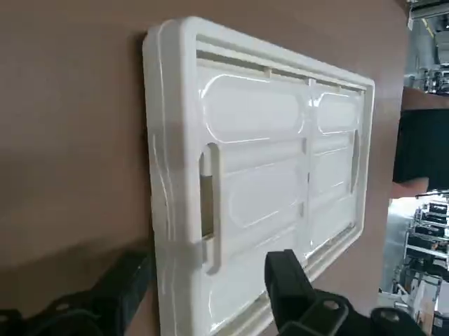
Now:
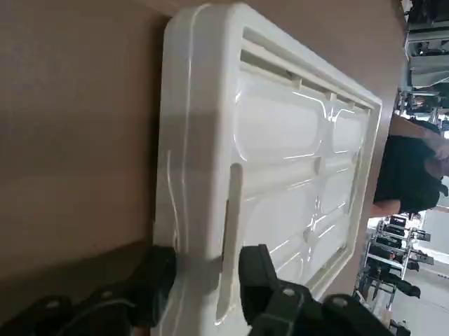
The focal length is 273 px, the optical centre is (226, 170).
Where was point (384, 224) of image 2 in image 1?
[422, 212]
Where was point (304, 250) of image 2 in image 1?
[300, 225]
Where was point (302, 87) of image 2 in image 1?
[273, 75]
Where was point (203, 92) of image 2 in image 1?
[172, 87]
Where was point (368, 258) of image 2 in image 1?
[408, 249]
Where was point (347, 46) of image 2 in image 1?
[332, 34]
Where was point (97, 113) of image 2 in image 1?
[96, 112]
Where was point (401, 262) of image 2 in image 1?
[445, 251]
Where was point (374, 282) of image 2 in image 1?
[416, 274]
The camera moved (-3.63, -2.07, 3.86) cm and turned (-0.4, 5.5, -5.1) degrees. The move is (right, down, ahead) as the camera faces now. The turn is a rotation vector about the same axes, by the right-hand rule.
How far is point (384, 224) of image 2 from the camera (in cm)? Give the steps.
Same point in image 1: (422, 212)
Lens distortion: small
Without the rotation = (422, 212) rotated by (0.4, -5.5, 5.1) degrees = (381, 223)
Parallax in x = 381 - 384 = -3 px, too small to triangulate
Depth ~ 620.9 cm
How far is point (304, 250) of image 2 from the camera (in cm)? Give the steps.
Same point in image 1: (300, 225)
Lens distortion: small
Without the rotation = (300, 225) rotated by (0.4, -5.5, 5.1) degrees = (268, 227)
Parallax in x = 268 - 304 = -36 px
Pixels from centre = 268 - 226 = 42 px
Depth = (focal length * move right - pixels from centre * move ahead) / parallax = (273 * (-3.63) - 42 * 3.86) / (-36) = (-990.99 - 162.12) / (-36) = -1153.11 / (-36) = 32.0 cm
